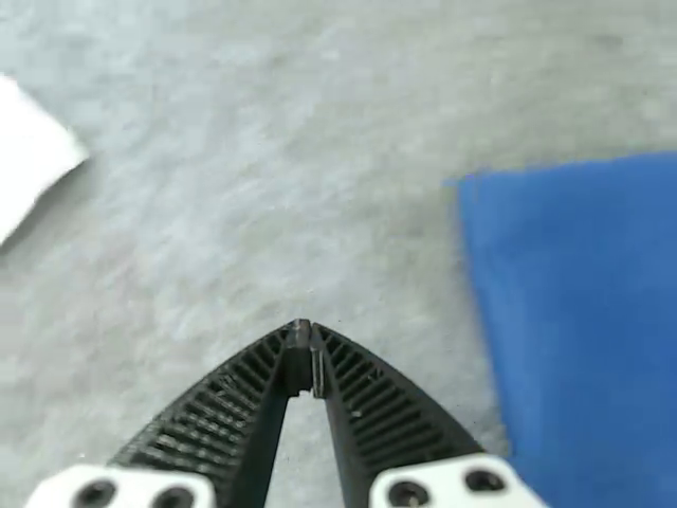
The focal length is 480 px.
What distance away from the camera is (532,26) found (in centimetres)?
17.3

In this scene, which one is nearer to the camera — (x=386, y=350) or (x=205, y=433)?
(x=205, y=433)

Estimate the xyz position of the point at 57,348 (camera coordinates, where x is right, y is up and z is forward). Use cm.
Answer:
(-9.4, -3.5, 16.9)

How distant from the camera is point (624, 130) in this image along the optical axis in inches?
6.87

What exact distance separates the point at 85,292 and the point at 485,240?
142 mm

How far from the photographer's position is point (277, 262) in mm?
170

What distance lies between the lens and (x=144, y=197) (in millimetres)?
169

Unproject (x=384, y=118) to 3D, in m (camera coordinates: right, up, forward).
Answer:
(0.020, 0.047, 0.172)

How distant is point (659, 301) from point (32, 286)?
223 mm

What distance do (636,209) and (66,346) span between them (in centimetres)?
20.8

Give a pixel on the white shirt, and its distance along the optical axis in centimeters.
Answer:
[33, 160], 16.8 centimeters

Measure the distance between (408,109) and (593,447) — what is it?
0.138m

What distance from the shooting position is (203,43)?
0.169 metres

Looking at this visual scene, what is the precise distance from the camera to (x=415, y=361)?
173 millimetres

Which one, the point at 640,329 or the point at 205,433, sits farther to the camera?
the point at 640,329

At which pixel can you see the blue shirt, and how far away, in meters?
(581,319), 0.175 meters

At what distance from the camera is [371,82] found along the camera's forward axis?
0.171 metres

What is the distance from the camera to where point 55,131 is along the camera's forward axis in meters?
0.168

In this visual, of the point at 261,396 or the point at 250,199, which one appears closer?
the point at 261,396
